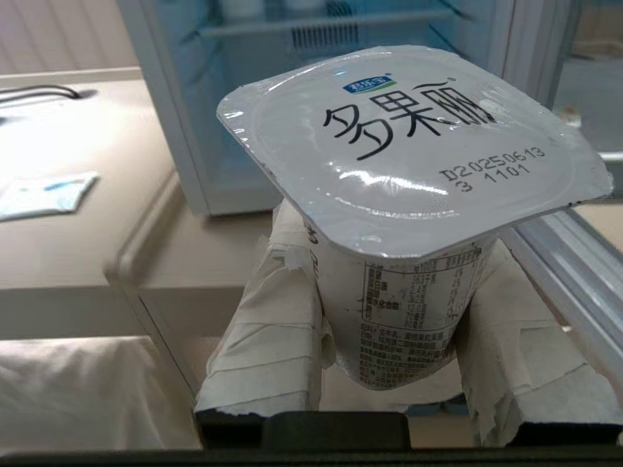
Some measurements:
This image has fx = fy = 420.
Kindly provide the distance between point column 117, row 370 and the open mini fridge at column 190, row 130. (in centimeters) Round it. Tell me briefly.
Answer:
Approximately 53cm.
Kindly provide the distance between point column 71, row 426 and point column 27, row 228. (in centimeters) Round it. Tell me briefly.
Answer:
Approximately 47cm.
Kindly provide the distance between point column 41, row 102 and point column 84, row 154. (in centimeters) Round it. Tell me briefly.
Answer:
Approximately 35cm.
